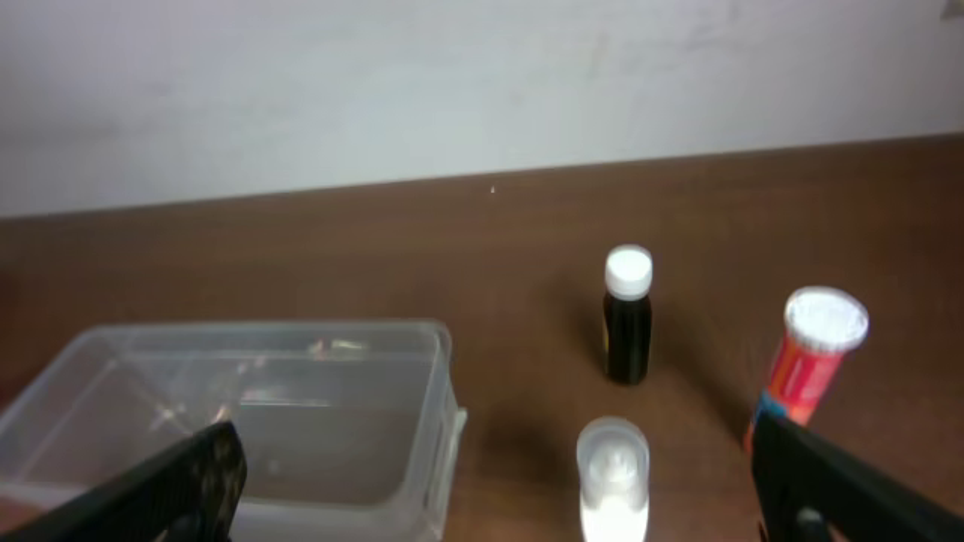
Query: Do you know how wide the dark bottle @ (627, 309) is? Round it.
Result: I'd put it at 0.03 metres.
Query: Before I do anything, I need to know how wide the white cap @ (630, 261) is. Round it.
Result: Somewhere near 0.03 metres.
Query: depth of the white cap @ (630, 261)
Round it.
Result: About 0.32 metres.
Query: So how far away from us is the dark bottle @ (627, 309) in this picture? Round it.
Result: Maybe 0.33 metres.
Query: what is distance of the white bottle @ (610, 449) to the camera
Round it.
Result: Depth: 0.20 metres.
